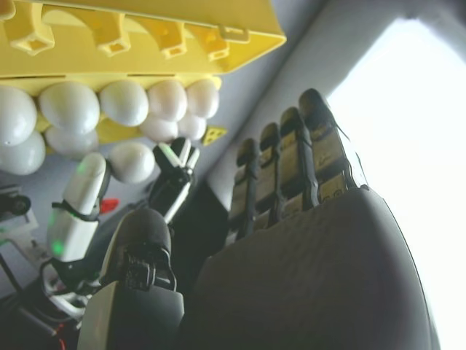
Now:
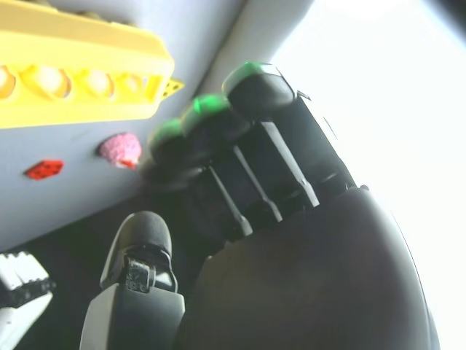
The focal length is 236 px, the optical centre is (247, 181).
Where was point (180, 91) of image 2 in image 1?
[223, 136]
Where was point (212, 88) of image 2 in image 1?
[252, 131]
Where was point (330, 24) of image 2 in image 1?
[370, 80]
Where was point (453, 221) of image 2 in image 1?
out of view
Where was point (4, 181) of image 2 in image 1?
hidden
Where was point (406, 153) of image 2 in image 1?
[452, 200]
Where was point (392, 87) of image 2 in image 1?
[435, 138]
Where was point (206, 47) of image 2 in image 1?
[249, 99]
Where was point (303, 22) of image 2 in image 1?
[343, 79]
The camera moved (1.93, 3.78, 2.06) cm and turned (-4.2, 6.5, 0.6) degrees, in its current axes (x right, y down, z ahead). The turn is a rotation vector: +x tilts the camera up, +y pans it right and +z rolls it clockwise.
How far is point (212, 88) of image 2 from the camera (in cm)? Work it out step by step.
In image 1: (252, 131)
Lens distortion: small
Corrected for the turn = (252, 131) rotated by (4.2, -6.5, -0.6) degrees = (224, 112)
Parallax in y = 112 - 88 = 24 px
Pixels from centre = 112 - 181 = -69 px
Depth = (focal length * move down - pixels from centre * move ahead) / parallax = (236 * 3.78 - (-69) * 2.06) / 24 = (892.08 - (-142.14)) / 24 = 1034.22 / 24 = 43.1 cm
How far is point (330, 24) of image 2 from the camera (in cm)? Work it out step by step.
In image 1: (370, 80)
Lens distortion: small
Corrected for the turn = (370, 80) rotated by (4.2, -6.5, -0.6) degrees = (340, 64)
Parallax in y = 64 - 24 = 40 px
Pixels from centre = 64 - 181 = -117 px
Depth = (focal length * move down - pixels from centre * move ahead) / parallax = (236 * 3.78 - (-117) * 2.06) / 40 = (892.08 - (-241.02)) / 40 = 1133.1 / 40 = 28.3 cm
